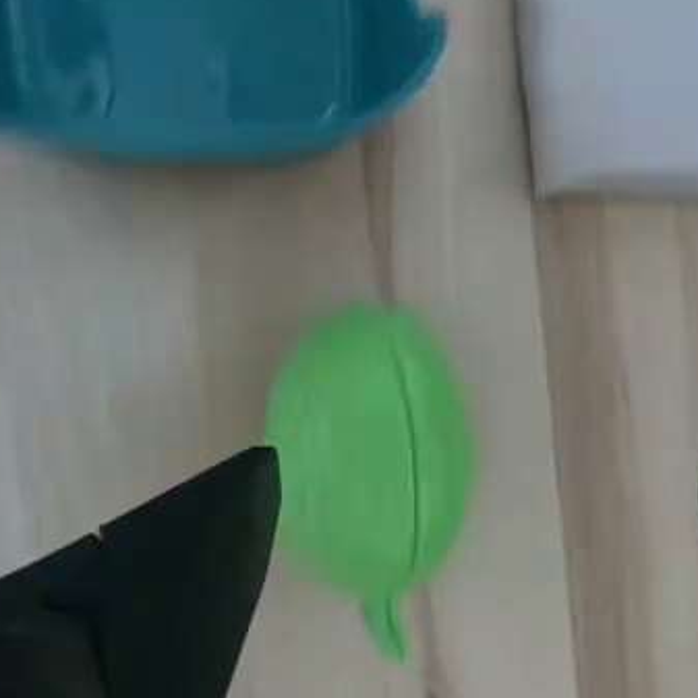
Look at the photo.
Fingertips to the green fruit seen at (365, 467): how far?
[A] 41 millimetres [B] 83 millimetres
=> A
